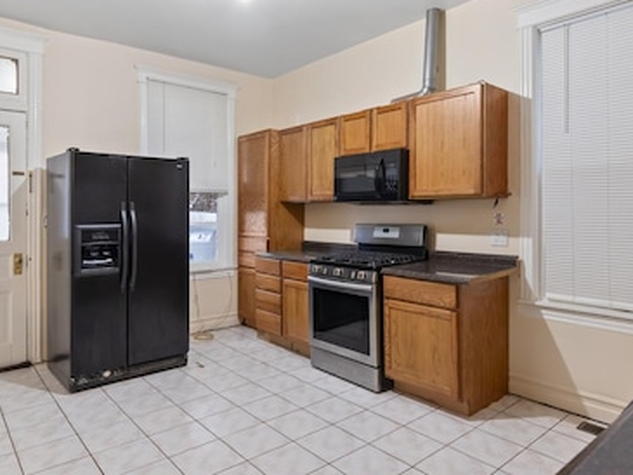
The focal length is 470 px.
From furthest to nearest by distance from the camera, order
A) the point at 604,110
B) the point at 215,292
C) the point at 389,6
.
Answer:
the point at 215,292
the point at 389,6
the point at 604,110

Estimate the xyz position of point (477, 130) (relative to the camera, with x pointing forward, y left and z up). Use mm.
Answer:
(3094, -1081, 718)

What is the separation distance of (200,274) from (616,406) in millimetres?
3769

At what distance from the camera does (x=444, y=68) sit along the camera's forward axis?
3.63 m

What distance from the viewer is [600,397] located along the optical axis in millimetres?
2899

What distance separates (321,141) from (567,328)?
8.51 ft

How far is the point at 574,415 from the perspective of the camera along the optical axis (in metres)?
3.00

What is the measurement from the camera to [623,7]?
2714mm

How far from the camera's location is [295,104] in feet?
17.2

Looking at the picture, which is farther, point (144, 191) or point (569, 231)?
point (144, 191)

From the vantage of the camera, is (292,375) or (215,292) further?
(215,292)

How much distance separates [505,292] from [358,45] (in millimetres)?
2664

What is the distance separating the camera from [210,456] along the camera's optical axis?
2.63 m

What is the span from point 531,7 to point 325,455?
10.1ft

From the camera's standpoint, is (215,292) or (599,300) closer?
(599,300)

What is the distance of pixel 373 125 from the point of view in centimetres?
389

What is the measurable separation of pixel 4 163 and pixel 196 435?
2773 mm

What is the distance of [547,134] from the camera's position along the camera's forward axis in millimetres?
3080

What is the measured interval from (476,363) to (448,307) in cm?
40

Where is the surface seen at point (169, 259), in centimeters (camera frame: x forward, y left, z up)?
(393, 120, -17)

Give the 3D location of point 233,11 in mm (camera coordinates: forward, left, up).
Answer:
(3642, 653, 1790)

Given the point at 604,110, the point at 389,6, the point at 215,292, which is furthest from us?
the point at 215,292

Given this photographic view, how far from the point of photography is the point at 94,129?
432 cm
